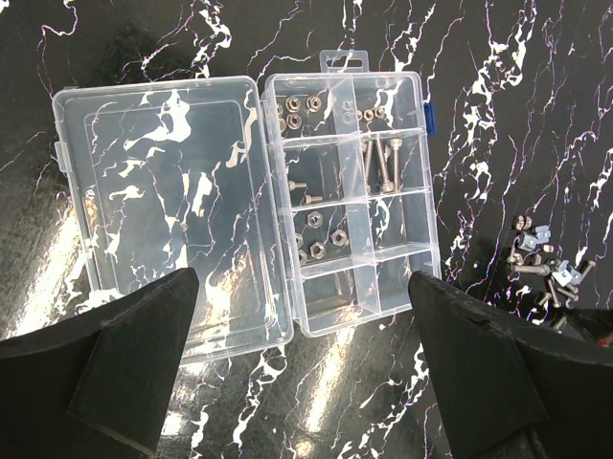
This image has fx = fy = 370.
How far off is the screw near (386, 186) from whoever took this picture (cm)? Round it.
34 centimeters.
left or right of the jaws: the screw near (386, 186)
Right.
